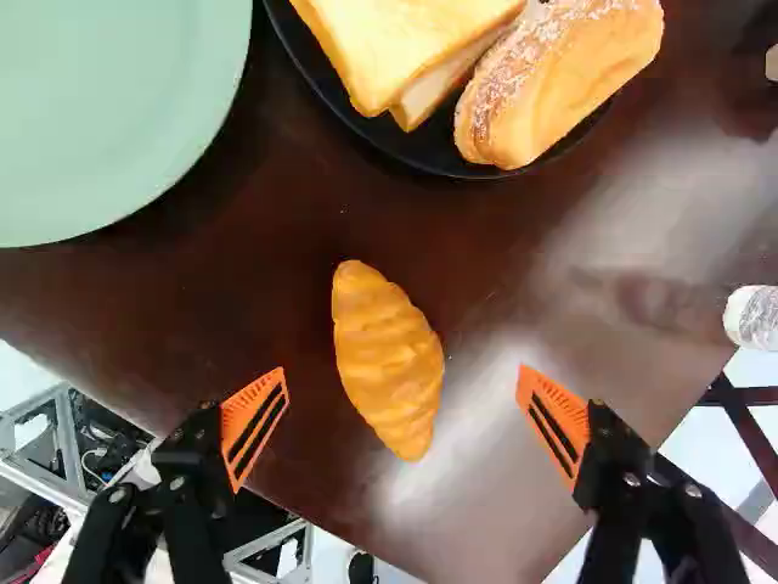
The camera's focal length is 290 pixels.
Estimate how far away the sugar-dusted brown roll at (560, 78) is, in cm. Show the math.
True span: about 6.1 cm
Edges: (516, 26), (590, 113)
Span in pixels = sqrt((590 - 516)^2 + (113 - 26)^2) = 114 px
Distance from the camera = focal length * true span / span in pixels = 290 * 6.1 / 114 = 15.5 cm
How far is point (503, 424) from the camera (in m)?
0.246
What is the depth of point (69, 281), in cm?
16.5
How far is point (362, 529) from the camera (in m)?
0.234
